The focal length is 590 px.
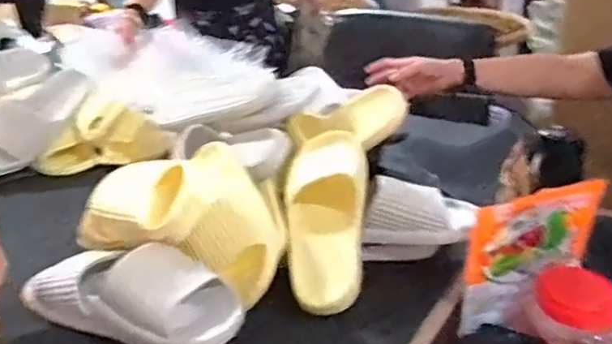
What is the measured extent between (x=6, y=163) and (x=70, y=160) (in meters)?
0.103

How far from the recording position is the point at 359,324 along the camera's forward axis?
0.702 m

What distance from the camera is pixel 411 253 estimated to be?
28.97 inches

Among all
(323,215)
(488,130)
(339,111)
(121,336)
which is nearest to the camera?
(121,336)

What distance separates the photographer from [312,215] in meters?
0.736

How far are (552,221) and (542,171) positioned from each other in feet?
0.918

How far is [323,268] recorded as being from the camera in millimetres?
708

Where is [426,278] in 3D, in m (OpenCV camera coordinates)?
(0.145, 0.125, 0.728)

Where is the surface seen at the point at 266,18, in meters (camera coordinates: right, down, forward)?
(-0.137, -0.534, 2.013)

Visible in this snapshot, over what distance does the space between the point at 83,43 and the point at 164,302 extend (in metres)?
1.130

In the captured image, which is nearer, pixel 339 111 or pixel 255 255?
pixel 255 255

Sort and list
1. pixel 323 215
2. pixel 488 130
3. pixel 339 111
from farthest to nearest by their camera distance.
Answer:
pixel 488 130 → pixel 339 111 → pixel 323 215

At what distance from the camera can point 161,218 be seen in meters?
0.668

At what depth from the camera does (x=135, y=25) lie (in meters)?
1.558

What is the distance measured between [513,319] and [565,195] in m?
0.157

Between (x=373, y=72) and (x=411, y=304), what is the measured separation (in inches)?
24.18

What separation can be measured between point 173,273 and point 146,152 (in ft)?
1.440

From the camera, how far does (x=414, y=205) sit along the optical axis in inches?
29.94

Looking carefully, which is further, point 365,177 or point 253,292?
point 365,177

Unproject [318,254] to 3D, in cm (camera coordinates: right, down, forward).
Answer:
(1.6, 9.4, 71.5)

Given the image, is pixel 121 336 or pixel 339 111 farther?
pixel 339 111

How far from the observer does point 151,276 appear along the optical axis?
630mm

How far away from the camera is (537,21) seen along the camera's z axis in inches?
99.90
